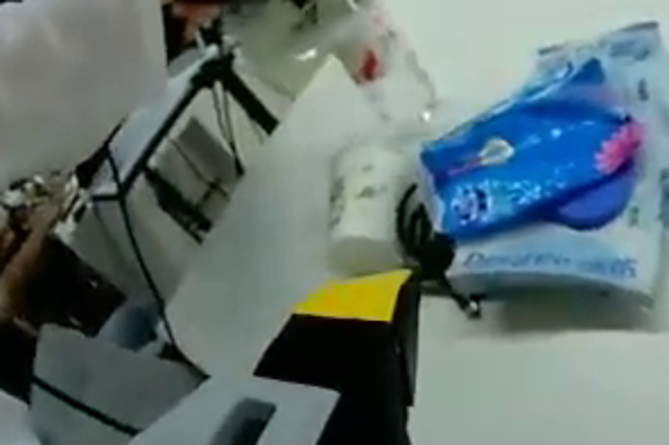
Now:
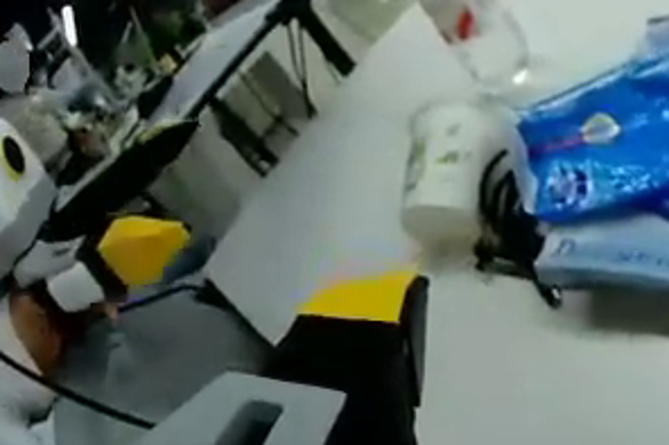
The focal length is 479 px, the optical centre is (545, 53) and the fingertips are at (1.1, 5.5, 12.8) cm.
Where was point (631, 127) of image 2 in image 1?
[524, 147]
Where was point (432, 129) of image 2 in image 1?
[350, 167]
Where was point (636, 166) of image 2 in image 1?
[530, 180]
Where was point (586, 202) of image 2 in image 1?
[487, 216]
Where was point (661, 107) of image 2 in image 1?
[550, 126]
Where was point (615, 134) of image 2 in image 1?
[510, 155]
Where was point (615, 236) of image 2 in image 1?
[517, 244]
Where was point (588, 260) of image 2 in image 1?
[493, 266]
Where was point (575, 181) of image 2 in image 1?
[476, 200]
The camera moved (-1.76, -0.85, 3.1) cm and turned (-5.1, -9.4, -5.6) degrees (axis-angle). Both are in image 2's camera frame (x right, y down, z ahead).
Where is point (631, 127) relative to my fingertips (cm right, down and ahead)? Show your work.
In image 1: (524, 147)
Lens distortion: too large to triangulate
Estimated depth ≈ 26.0 cm
Right of the camera ≈ 4.8 cm
Down from the camera ≈ 4.1 cm
Offset = (right, down, depth) - fingertips = (4.8, 4.1, 26.0) - (1.1, 5.5, 12.8) = (3.7, -1.4, 13.2) cm
If I closed now, would that point be between the fingertips? no
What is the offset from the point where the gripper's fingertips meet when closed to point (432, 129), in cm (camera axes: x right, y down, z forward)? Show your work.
In image 1: (350, 167)
Lens distortion: too large to triangulate
Estimated depth ≈ 30.9 cm
Right of the camera ≈ -7.5 cm
Down from the camera ≈ 5.0 cm
Offset = (right, down, depth) - fingertips = (-7.5, 5.0, 30.9) - (1.1, 5.5, 12.8) = (-8.6, -0.5, 18.1) cm
If I closed now, would that point be between the fingertips? no
